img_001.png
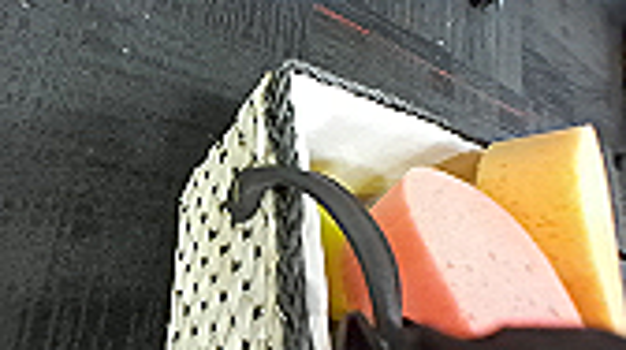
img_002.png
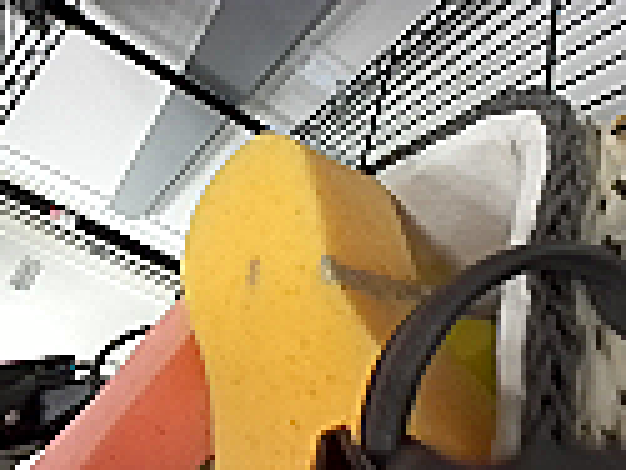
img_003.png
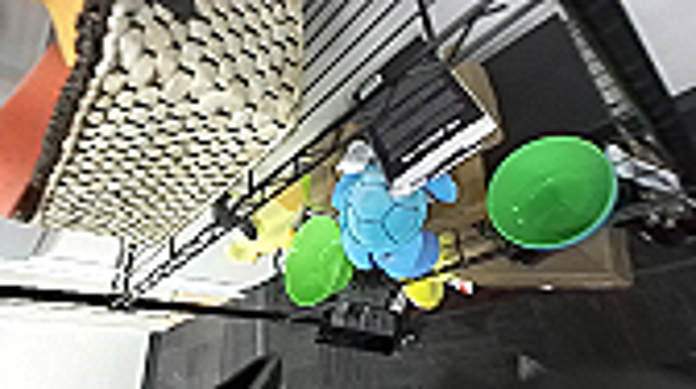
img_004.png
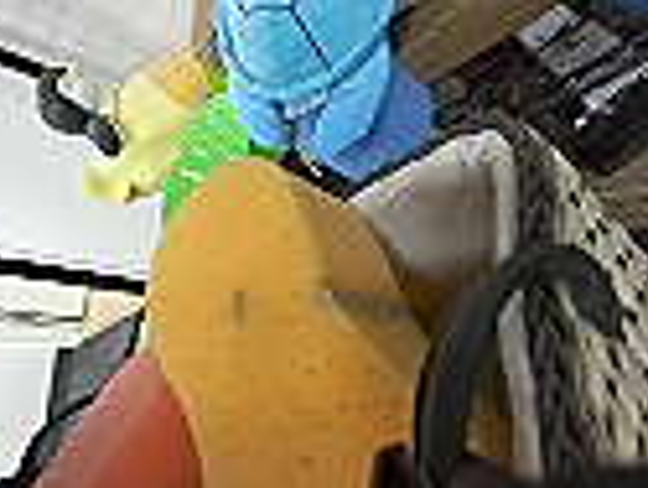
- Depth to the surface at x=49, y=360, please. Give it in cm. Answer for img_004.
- 286.6 centimetres
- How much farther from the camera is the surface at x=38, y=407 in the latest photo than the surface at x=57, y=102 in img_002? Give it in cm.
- 174.2 centimetres
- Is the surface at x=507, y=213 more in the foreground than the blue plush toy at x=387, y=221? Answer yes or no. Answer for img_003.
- Yes
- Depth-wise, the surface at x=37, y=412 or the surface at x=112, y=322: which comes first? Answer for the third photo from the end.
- The surface at x=37, y=412
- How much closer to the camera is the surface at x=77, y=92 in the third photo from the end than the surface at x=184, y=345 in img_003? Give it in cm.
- 177.5 centimetres
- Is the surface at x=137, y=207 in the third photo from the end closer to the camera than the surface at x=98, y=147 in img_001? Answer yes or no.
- No
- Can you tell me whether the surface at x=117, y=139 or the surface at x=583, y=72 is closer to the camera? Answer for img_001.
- The surface at x=117, y=139
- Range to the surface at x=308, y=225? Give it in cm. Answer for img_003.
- 87.1 centimetres
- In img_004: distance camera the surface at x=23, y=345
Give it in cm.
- 276.5 centimetres
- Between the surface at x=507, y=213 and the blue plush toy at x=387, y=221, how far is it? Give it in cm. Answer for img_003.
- 18.5 centimetres
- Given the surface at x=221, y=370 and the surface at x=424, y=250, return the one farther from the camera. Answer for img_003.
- The surface at x=221, y=370
